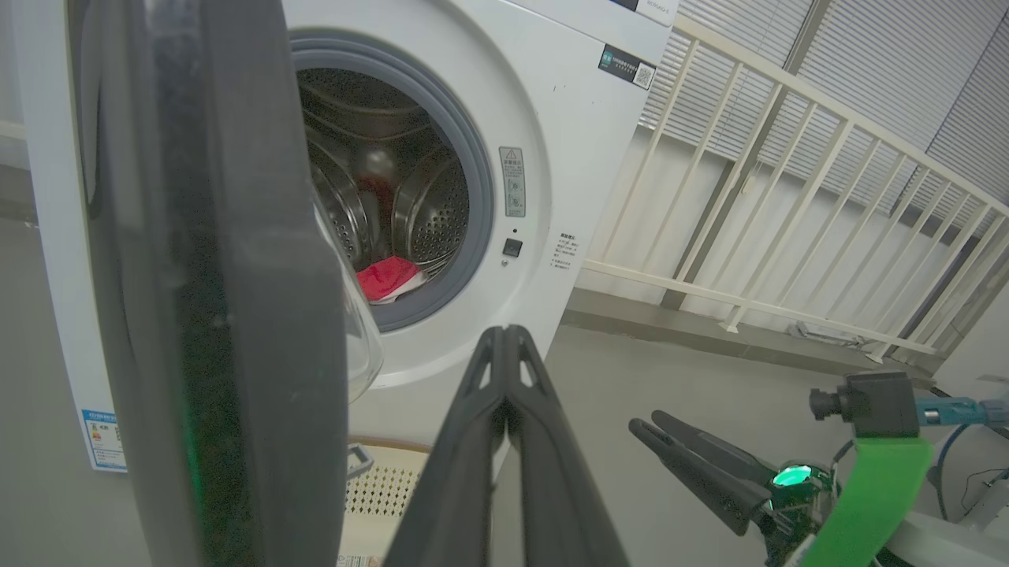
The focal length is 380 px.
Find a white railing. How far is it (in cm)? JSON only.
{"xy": [891, 286], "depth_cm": 176.3}
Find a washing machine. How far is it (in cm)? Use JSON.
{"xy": [523, 73], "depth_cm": 38.1}
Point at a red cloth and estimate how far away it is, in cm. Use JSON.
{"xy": [390, 272], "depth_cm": 52.9}
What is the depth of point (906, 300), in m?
1.819
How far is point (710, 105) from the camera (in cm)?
133.6
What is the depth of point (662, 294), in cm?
163.8
